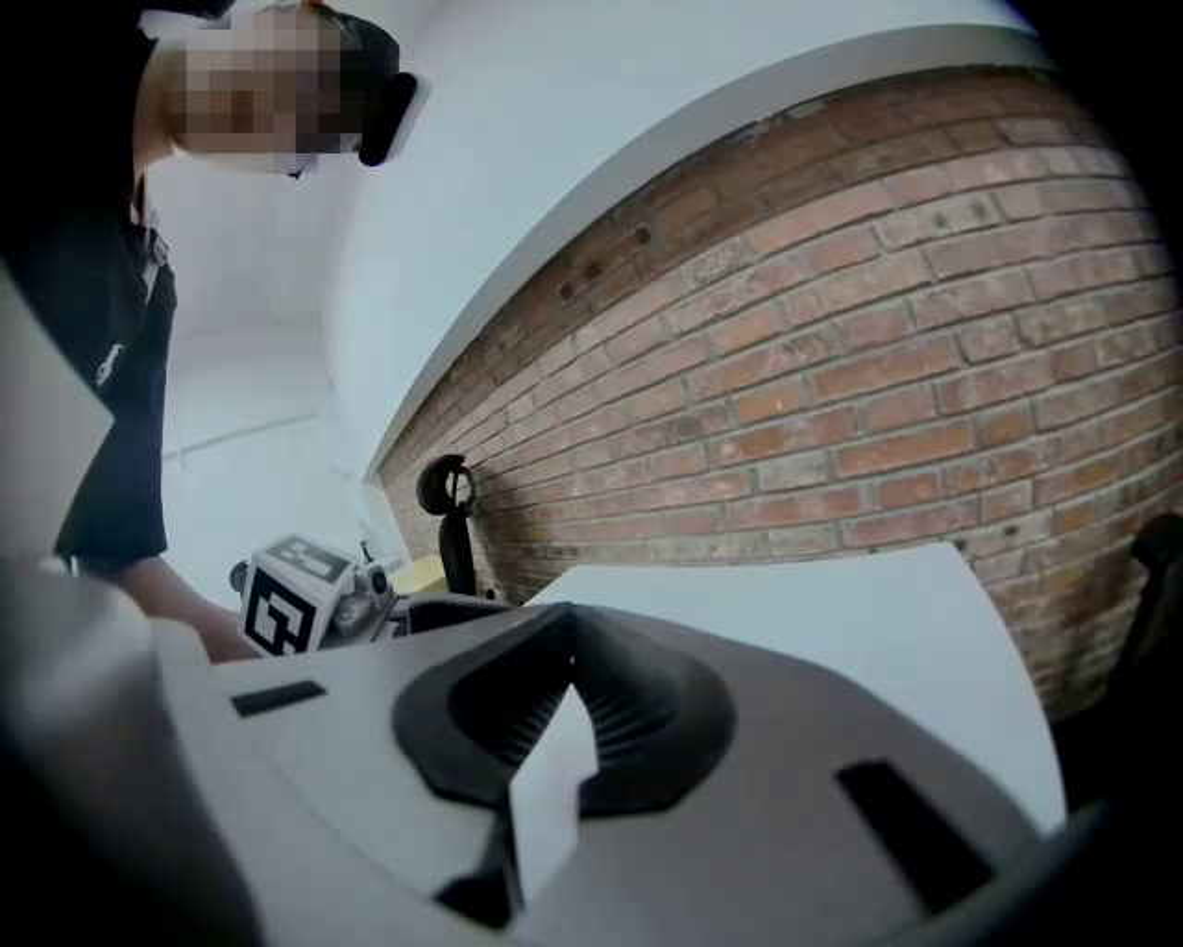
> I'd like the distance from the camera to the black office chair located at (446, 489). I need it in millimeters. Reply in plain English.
Roughly 733 millimetres from the viewpoint.
